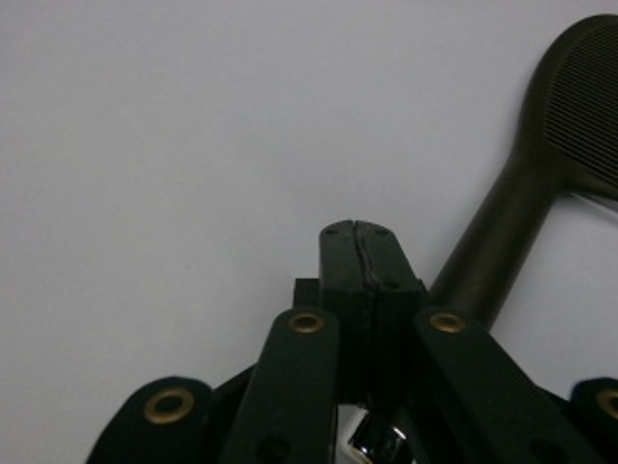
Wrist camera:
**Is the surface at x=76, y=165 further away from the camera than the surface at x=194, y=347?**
Yes

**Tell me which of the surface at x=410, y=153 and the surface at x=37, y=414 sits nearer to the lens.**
The surface at x=37, y=414

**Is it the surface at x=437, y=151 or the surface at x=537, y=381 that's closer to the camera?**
The surface at x=537, y=381

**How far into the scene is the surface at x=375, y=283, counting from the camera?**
Approximately 7.5 centimeters

